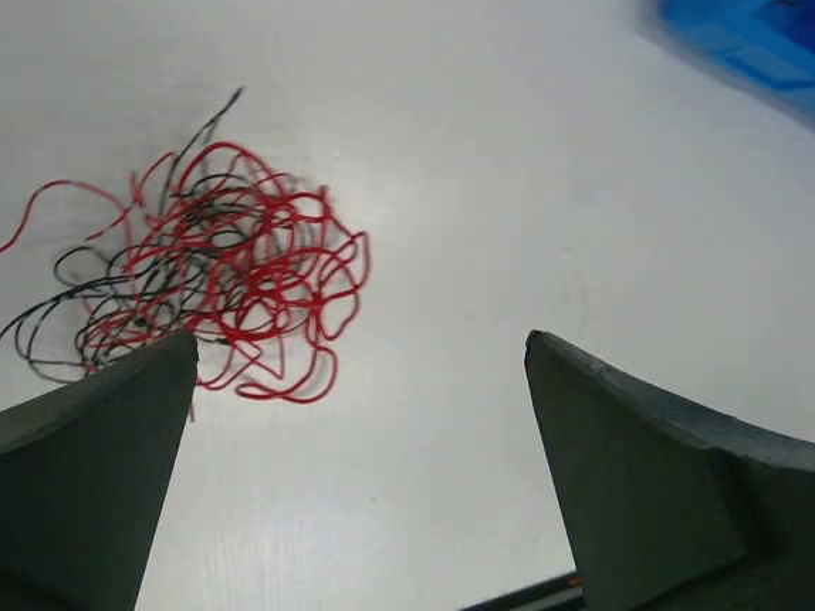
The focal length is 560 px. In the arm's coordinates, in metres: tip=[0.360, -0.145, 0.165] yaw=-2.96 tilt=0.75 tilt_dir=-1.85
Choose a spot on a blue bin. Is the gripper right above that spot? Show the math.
Blue bin: at (746, 0)
Where the gripper would land: (249, 250)
Offset right in the image ≈ 0.266 m
Offset up in the image ≈ 0.129 m
Image right, in the arm's axes = (cos(yaw), sin(yaw)) = (cos(-2.96), sin(-2.96)) = (-0.984, -0.181)
Image up, in the arm's axes = (-sin(yaw), cos(yaw)) = (0.181, -0.984)
Move = offset right * image right + offset up * image up = 0.266 * (-0.984, -0.181) + 0.129 * (0.181, -0.984) = (-0.238, -0.175) m
New position = tip + move = (0.360, -0.145) + (-0.238, -0.175) = (0.122, -0.320) m
Distance to move = sqrt((-0.238)^2 + (-0.175)^2) = 0.295 m
Lined up (within 0.02 m)? 0.295 >= 0.02, so no
